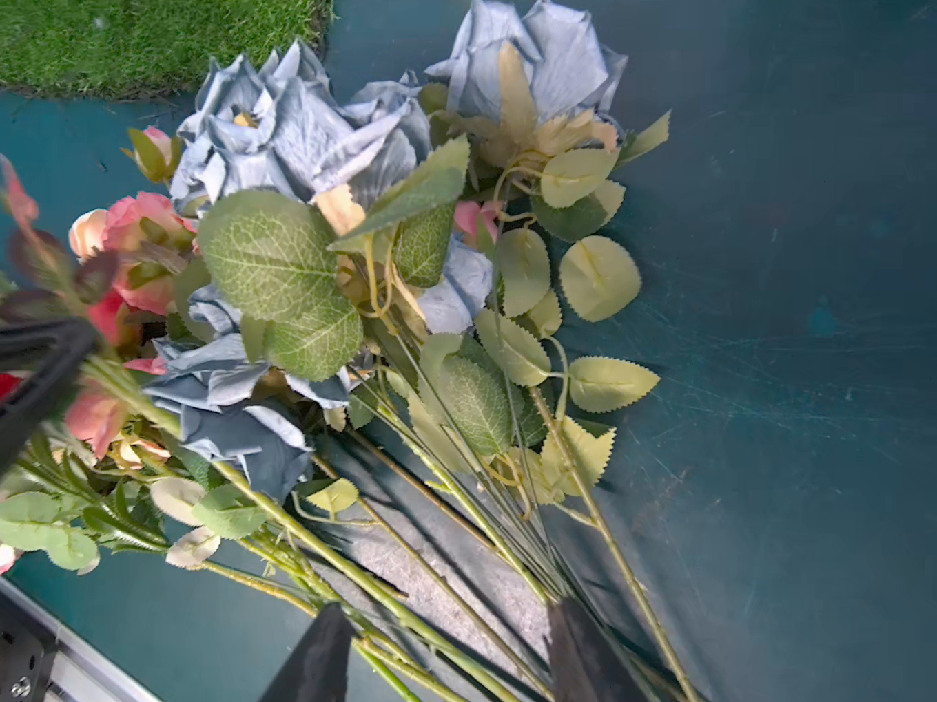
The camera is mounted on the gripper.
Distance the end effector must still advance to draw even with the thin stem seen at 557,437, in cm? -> 13.4 cm.
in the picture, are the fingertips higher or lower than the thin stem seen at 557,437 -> Lower.
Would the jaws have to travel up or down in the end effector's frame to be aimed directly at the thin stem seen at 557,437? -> Down.
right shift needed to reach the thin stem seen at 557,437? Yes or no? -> Yes.
